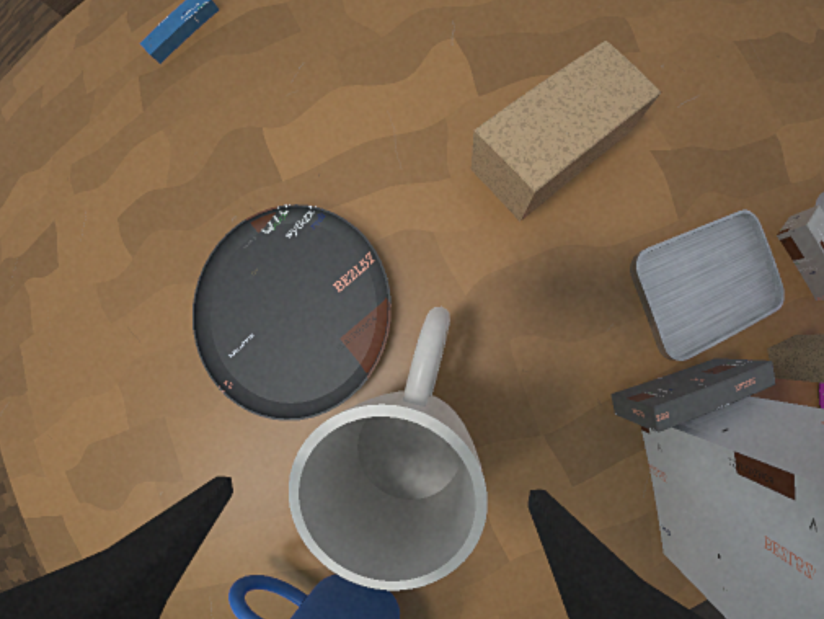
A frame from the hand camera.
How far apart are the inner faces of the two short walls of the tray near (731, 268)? 4.2 inches.
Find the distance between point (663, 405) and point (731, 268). 5.2 inches.
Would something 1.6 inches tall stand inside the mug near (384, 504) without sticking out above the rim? Yes.
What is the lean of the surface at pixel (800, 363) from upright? 0 degrees.
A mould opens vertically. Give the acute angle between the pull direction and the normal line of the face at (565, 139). 0 degrees.
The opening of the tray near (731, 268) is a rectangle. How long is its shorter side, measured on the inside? 2.6 inches.
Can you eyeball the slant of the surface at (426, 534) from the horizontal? 88 degrees.
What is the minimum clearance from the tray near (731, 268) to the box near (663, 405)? 0.3 inches.
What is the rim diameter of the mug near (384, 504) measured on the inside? 2.7 inches.
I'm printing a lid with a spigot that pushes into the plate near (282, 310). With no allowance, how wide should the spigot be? 5.0 inches.
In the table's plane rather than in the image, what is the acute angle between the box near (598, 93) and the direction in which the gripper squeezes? 42 degrees.
